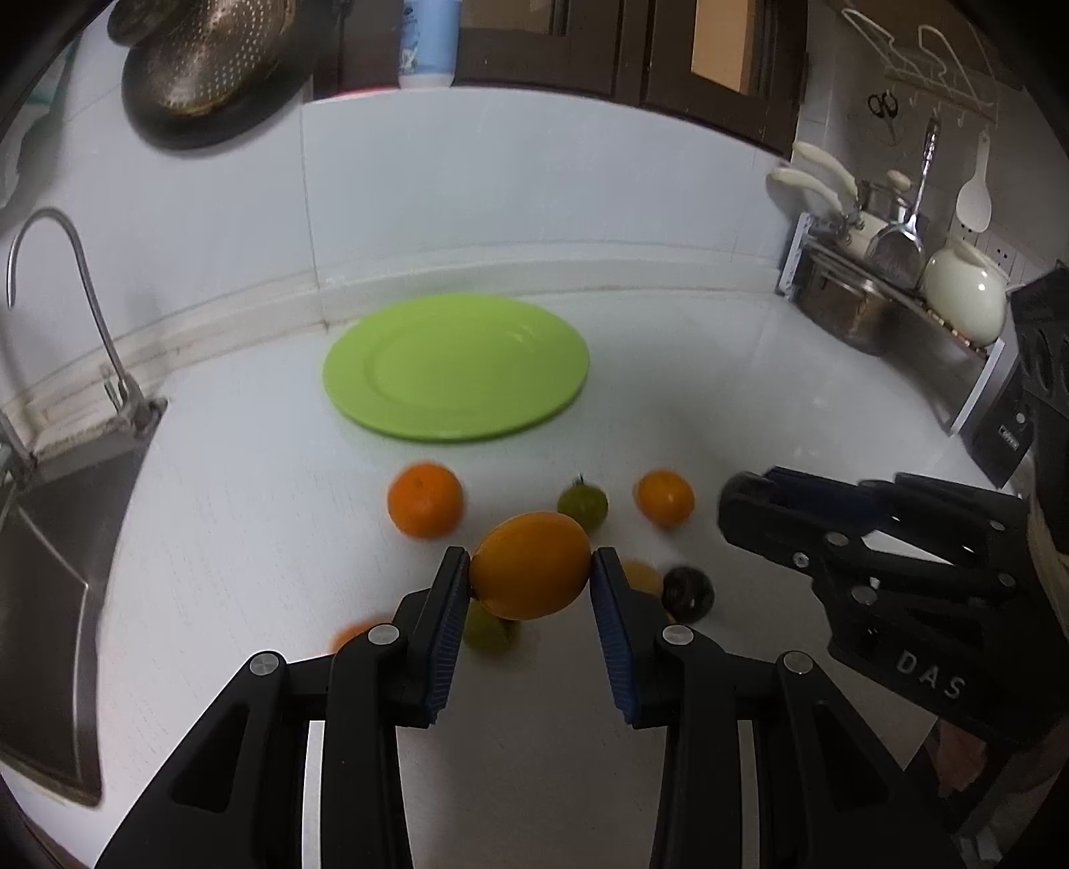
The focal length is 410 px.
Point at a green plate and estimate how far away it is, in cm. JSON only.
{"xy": [456, 368], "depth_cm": 32.8}
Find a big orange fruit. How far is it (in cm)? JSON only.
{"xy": [532, 565], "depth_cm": 10.6}
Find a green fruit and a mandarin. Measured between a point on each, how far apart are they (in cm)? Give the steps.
Green fruit: at (583, 507), depth ≈ 21.3 cm
Mandarin: at (425, 502), depth ≈ 19.7 cm
Difference in the image plane ≈ 8.0 cm
Depth difference = 21.3 - 19.7 = 1.6 cm
Straight-line distance = √(difference in the image plane² + depth difference²) = √(8.0² + 1.6²) = 8.2 cm
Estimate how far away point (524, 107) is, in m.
0.309
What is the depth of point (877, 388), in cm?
40.3
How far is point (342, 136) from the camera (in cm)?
27.0
